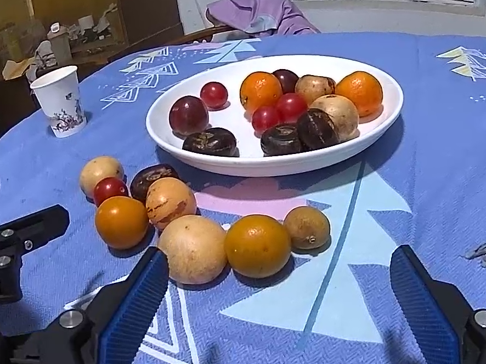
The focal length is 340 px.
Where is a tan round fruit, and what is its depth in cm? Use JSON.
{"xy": [170, 199], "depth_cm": 21.4}
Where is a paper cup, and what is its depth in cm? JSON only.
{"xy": [57, 92], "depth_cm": 36.1}
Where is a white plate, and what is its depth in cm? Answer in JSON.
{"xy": [252, 161], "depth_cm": 22.9}
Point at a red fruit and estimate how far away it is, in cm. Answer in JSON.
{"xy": [265, 117], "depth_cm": 30.4}
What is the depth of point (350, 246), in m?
0.20
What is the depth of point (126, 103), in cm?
46.6
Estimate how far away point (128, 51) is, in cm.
115.3
